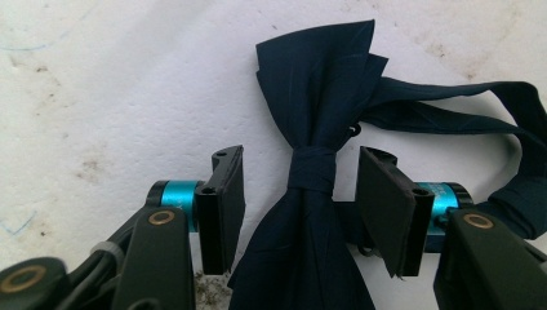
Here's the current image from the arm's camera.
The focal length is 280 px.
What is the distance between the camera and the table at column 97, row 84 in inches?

5.2 inches

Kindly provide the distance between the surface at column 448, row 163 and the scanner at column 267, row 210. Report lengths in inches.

Scanner not found

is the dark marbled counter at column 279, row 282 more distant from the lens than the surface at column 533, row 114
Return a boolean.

Not in this picture

